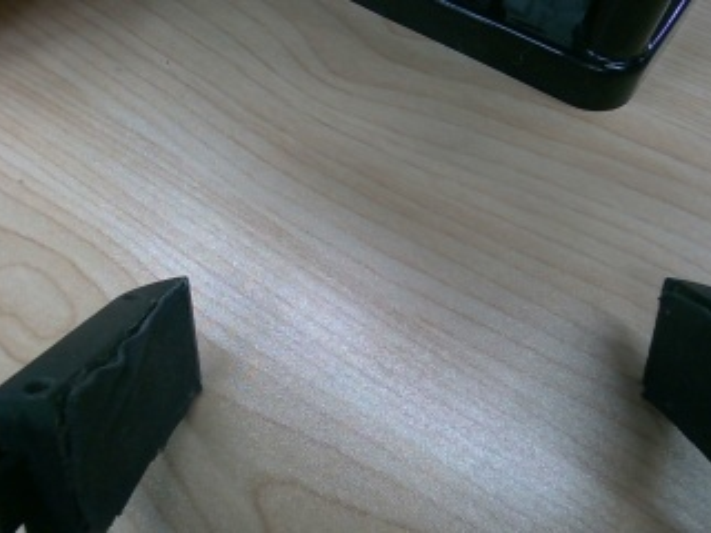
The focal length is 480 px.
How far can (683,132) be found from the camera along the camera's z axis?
122 millimetres

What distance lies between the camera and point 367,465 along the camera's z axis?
0.090m

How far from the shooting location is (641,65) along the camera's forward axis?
0.118m

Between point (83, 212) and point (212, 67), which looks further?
point (212, 67)

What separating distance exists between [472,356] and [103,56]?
0.135 meters

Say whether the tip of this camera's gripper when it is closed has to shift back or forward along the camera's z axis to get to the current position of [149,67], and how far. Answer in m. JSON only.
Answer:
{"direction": "forward", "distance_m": 0.030}

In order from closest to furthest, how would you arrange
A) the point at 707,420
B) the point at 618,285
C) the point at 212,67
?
the point at 707,420 → the point at 618,285 → the point at 212,67

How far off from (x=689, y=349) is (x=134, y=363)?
81 mm

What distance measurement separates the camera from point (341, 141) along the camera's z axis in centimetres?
12.6

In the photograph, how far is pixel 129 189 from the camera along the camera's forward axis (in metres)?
0.122

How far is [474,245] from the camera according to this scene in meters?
0.110

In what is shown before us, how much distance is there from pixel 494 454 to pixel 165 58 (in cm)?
13.7

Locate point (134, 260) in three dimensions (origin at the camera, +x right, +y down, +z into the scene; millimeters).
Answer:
(-50, -1, 112)

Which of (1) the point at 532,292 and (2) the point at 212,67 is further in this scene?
(2) the point at 212,67

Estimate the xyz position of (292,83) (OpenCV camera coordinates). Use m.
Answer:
(-0.018, -0.052, 0.137)

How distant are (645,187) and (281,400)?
9.9 centimetres

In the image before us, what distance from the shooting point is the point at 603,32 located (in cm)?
11.5

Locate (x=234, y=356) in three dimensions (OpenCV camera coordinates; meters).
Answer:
(-0.025, 0.019, 0.101)

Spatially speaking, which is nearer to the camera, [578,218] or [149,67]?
[578,218]

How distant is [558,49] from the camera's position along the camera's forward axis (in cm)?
12.2

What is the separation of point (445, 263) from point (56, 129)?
0.358ft

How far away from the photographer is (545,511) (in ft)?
0.277

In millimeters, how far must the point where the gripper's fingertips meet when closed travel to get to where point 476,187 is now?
31

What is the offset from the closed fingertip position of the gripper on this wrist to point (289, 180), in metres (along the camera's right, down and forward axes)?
(-0.031, -0.028, 0.009)

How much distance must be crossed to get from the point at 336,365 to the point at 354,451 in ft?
0.056

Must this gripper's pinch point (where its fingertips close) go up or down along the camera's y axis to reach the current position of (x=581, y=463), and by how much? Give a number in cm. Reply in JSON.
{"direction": "down", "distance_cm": 3.0}

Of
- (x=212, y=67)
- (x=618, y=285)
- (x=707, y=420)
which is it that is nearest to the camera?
(x=707, y=420)
